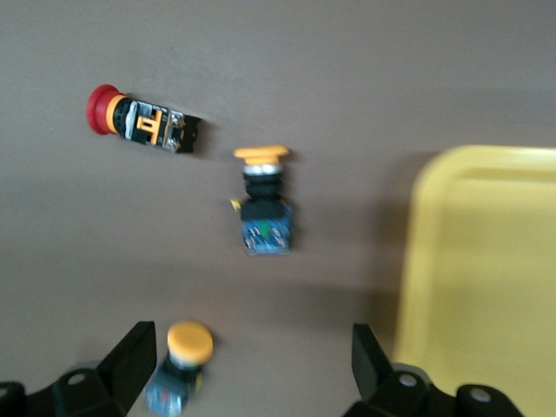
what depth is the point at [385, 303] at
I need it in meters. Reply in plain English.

I'd say 0.272m.

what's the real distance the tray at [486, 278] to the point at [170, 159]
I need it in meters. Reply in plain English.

~0.267m

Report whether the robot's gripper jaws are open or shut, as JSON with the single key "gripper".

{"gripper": "open"}

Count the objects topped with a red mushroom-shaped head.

One

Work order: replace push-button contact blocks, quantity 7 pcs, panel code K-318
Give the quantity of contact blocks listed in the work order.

7 pcs

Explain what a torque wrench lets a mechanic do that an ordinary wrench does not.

It lets the mechanic tighten a fastener to a specific, measured torque.

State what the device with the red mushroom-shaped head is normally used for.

Stopping a machine in an emergency

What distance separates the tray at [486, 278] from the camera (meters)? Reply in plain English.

Its depth is about 0.256m.

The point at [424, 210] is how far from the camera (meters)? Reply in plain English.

Close to 0.225m.

